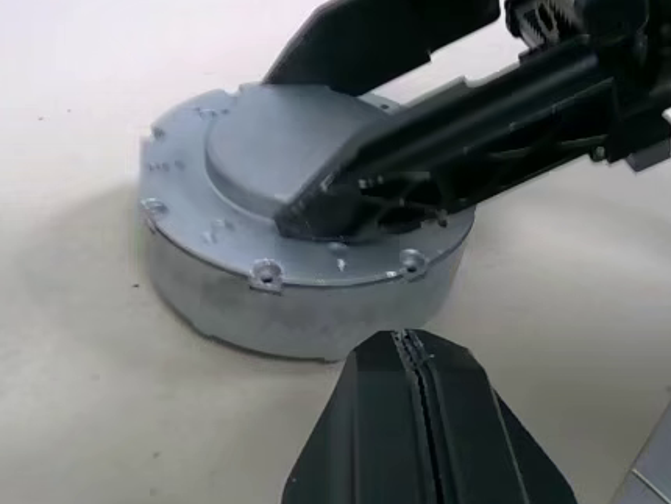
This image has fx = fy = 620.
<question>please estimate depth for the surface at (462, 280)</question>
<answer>186 millimetres</answer>
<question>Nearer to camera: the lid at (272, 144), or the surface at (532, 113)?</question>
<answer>the surface at (532, 113)</answer>
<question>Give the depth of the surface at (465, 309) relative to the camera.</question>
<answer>177 millimetres</answer>
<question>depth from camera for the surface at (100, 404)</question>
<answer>145 millimetres</answer>
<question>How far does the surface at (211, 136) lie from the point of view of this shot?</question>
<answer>166 millimetres</answer>
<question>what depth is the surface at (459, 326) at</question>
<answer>172 millimetres</answer>
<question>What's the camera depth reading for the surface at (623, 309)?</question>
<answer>186 millimetres</answer>
